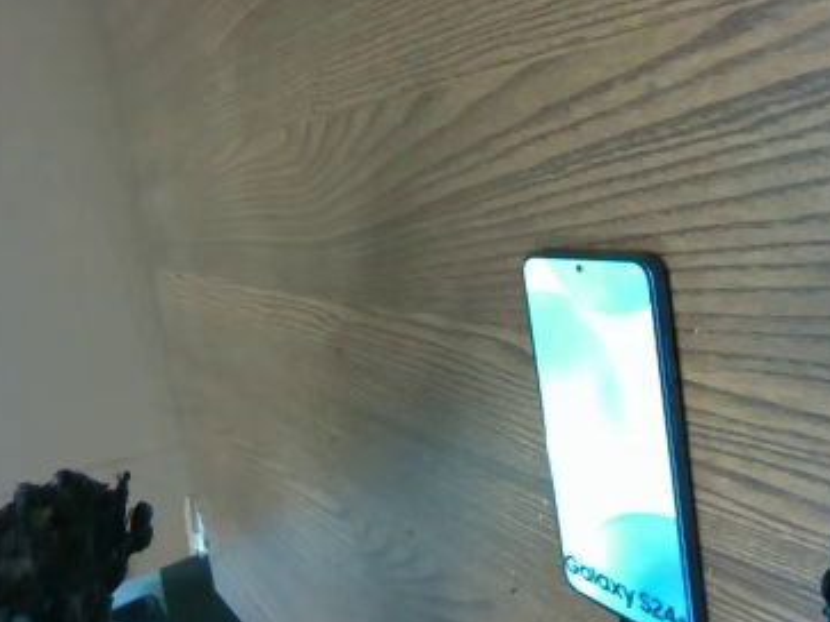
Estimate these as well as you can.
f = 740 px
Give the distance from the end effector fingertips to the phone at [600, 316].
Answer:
Right now, the phone at [600, 316] is 20.3 centimetres from the gripper tips.
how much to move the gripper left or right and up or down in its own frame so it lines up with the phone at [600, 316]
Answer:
To center the phone at [600, 316] on the tool axis, the gripper moves 4.2 centimetres to the right and 7.7 centimetres down.
